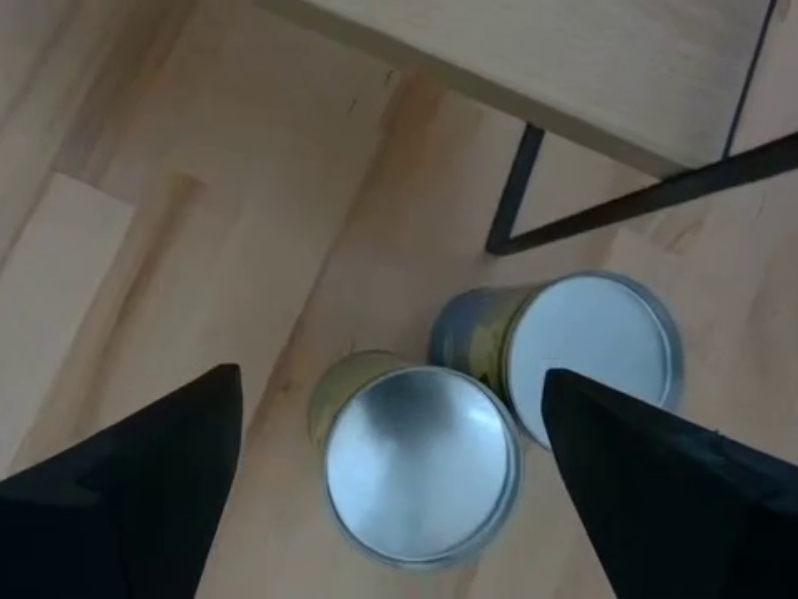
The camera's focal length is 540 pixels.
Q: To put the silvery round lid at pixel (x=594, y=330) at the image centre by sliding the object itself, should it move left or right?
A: Left.
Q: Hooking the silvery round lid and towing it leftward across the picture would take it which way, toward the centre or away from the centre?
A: Toward the centre.
